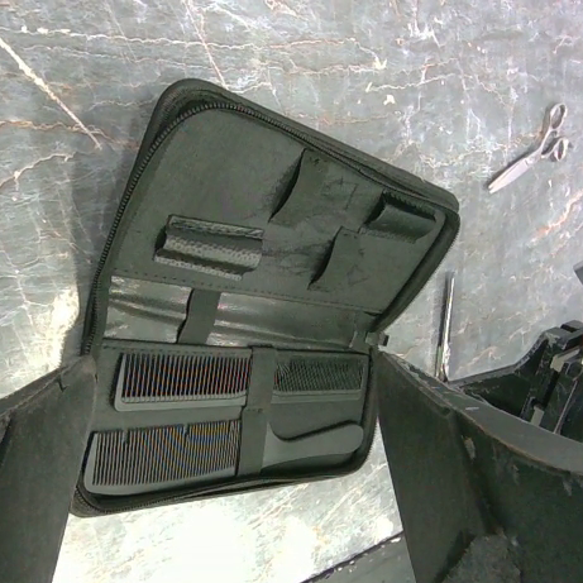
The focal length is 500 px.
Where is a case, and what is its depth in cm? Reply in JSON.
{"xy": [264, 253], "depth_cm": 26.3}
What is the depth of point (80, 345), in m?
0.23
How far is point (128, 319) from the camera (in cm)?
23.9
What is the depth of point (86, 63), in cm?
21.6
